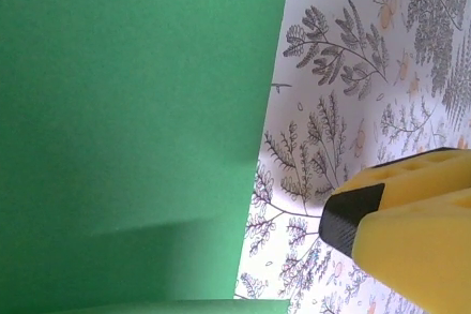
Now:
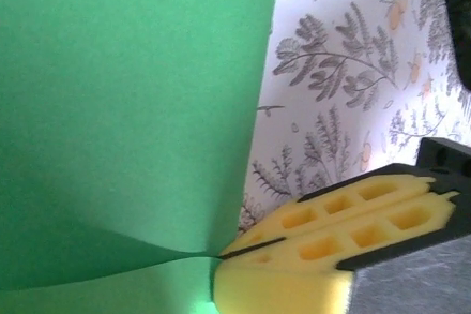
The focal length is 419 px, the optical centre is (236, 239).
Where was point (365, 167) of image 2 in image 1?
[360, 153]
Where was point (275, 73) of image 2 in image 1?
[285, 55]
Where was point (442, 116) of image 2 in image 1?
[428, 115]
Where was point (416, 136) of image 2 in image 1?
[405, 131]
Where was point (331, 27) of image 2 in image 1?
[331, 20]
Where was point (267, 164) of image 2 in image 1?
[276, 136]
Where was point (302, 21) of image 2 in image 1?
[307, 12]
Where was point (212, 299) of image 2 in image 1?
moved
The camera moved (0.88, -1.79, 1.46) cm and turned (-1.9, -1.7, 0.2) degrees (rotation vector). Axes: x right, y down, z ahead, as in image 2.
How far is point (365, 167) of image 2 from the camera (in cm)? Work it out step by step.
Same point in image 1: (360, 153)
Lens distortion: small
With the camera's turn undone = (360, 153) rotated by (1.9, 1.7, -0.2) degrees = (374, 137)
Disparity in y = 137 - 167 = -30 px
Pixels from centre = 137 - 239 = -102 px
Depth = (focal length * move down - pixels from centre * move ahead) / disparity = (419 * (-1.79) - (-102) * 1.46) / (-30) = (-750.01 - (-148.92)) / (-30) = -601.09 / (-30) = 20.0 cm
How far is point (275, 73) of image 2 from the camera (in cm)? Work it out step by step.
Same point in image 1: (285, 55)
Lens distortion: small
With the camera's turn undone = (285, 55) rotated by (1.9, 1.7, -0.2) degrees = (298, 37)
Disparity in y = 37 - 73 = -36 px
Pixels from centre = 37 - 239 = -202 px
Depth = (focal length * move down - pixels from centre * move ahead) / disparity = (419 * (-1.79) - (-202) * 1.46) / (-36) = (-750.01 - (-294.92)) / (-36) = -455.09 / (-36) = 12.6 cm
